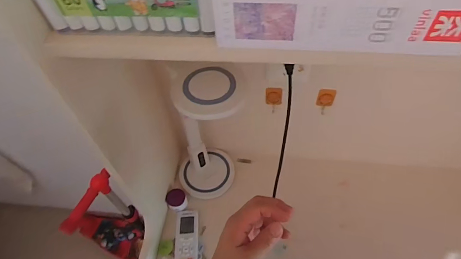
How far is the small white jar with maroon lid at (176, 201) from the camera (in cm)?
76.9
